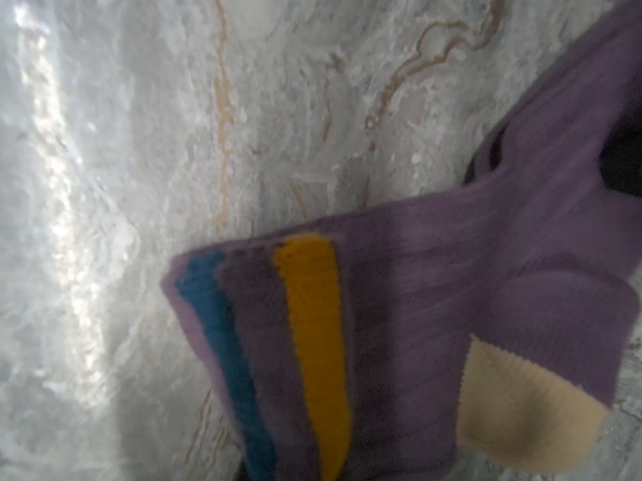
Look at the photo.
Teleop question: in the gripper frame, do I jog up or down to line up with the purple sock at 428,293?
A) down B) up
B
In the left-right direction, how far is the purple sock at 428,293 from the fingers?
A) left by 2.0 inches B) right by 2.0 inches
B
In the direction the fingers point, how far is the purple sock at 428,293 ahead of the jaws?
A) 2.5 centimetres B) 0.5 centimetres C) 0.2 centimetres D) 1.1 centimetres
A
